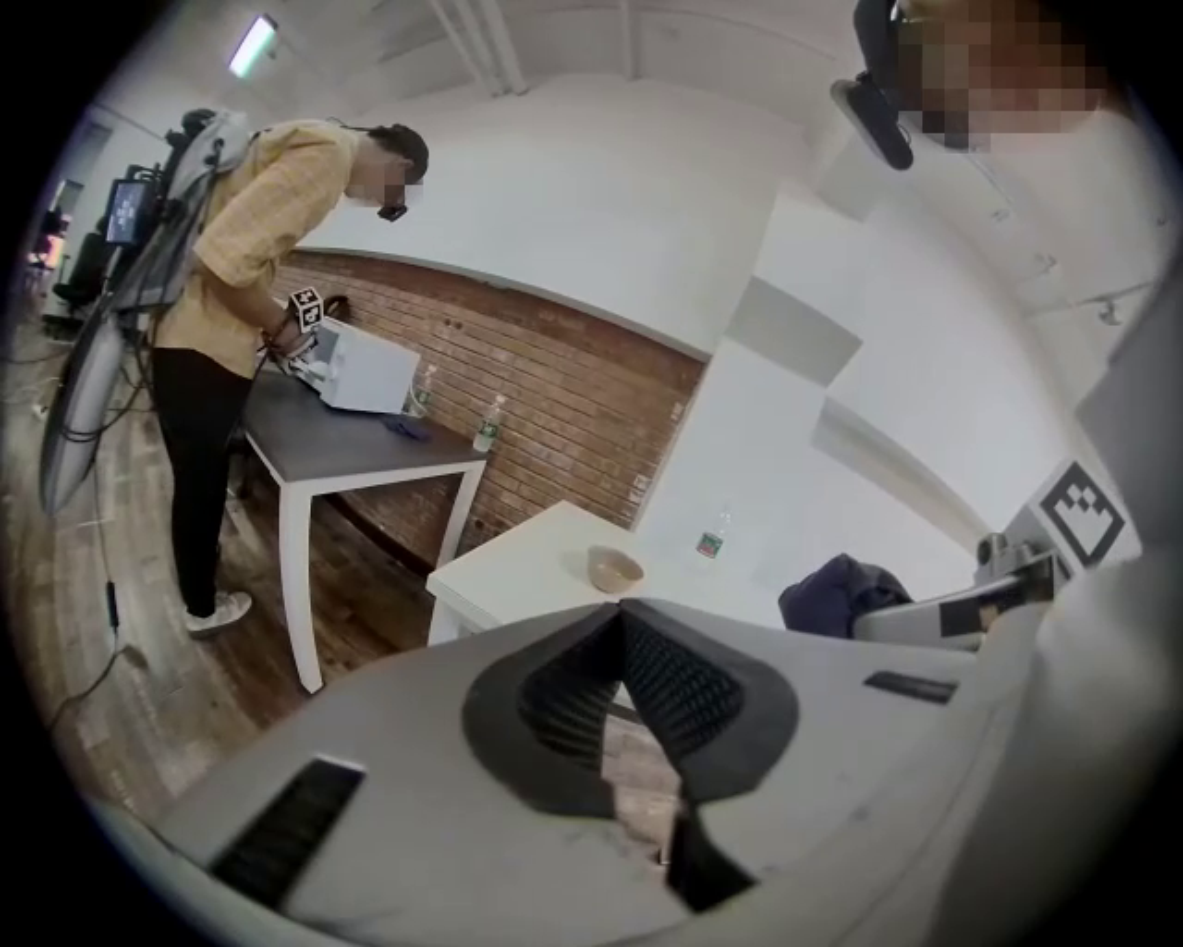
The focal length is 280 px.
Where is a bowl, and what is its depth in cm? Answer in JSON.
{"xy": [614, 574], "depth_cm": 46.5}
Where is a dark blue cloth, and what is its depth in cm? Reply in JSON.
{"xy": [843, 590], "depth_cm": 12.3}
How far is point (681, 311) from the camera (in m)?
0.840
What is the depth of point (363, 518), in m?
1.188
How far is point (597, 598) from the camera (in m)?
0.443
